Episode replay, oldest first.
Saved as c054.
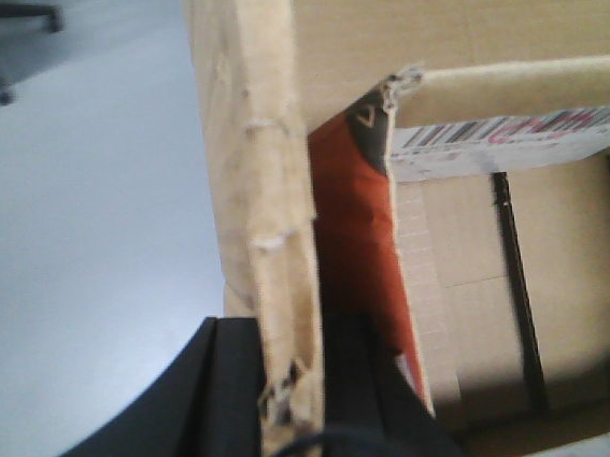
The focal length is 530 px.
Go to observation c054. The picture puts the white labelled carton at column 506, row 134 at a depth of 0.201 m.
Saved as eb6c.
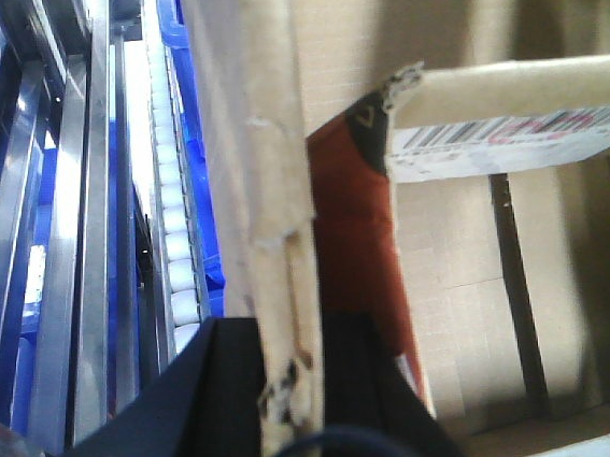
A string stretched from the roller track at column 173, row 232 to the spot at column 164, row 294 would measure 0.065 m.
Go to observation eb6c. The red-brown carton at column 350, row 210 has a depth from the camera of 0.111 m.
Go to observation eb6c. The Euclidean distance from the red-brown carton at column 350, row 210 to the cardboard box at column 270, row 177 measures 0.036 m.
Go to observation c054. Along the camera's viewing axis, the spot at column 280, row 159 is 0.090 m out.
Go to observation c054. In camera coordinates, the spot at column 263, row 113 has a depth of 0.089 m.
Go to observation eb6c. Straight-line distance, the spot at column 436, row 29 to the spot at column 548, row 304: 0.163 m.
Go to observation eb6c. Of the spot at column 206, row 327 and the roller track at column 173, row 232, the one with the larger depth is the roller track at column 173, row 232.
